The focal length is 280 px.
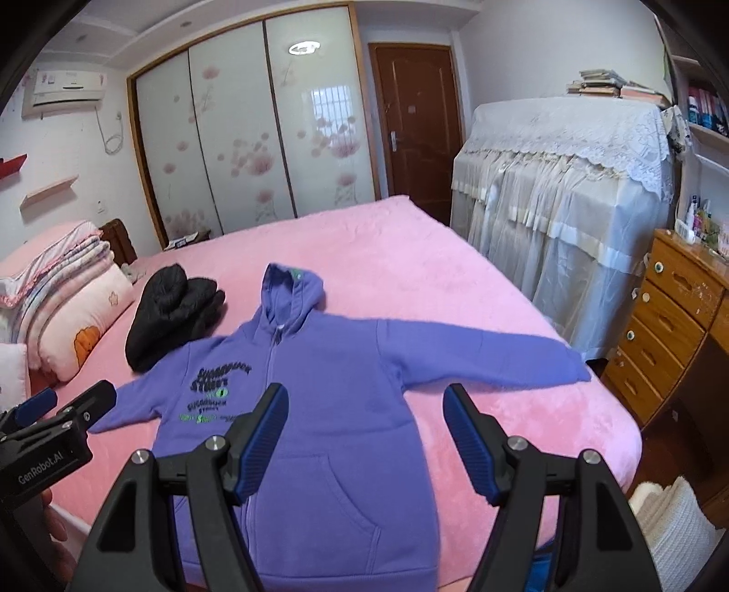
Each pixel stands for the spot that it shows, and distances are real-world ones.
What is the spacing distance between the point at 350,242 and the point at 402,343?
25.72 inches

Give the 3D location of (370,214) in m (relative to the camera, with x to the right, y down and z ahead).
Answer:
(0.023, -0.500, 1.368)

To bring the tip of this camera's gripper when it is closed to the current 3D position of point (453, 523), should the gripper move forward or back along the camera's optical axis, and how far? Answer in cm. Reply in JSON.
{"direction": "forward", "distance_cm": 13.3}

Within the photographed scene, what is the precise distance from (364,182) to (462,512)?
2307mm

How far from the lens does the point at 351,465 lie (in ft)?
1.13

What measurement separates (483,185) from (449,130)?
1.63 metres

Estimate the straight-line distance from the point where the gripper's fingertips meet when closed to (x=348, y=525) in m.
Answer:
0.27

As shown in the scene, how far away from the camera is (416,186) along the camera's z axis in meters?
2.75

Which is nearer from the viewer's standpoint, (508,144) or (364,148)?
(508,144)

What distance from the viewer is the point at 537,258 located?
1.08 metres

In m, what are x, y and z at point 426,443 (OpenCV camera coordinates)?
(0.087, 0.192, 0.366)

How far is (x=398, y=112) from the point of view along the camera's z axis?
2.28 m

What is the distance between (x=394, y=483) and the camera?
316 millimetres

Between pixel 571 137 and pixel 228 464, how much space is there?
1.42m

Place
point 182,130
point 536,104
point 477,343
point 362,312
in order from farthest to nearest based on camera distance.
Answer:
point 182,130
point 536,104
point 362,312
point 477,343

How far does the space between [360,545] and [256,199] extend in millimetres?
2402

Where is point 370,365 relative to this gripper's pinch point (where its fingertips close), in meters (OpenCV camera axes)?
(0.006, 0.060, 0.361)

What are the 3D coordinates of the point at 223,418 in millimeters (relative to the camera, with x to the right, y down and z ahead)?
(-257, 193, 429)

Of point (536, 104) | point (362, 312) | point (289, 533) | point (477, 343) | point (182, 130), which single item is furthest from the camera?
point (182, 130)

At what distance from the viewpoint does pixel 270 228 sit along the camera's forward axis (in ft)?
4.96

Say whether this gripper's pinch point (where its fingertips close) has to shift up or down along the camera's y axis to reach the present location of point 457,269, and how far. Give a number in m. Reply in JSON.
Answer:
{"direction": "up", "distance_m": 0.156}

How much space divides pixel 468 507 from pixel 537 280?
3.775 feet

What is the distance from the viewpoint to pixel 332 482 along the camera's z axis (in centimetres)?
32.3

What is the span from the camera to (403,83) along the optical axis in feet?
6.88

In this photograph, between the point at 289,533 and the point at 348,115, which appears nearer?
the point at 289,533

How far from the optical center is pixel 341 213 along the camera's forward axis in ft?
4.95
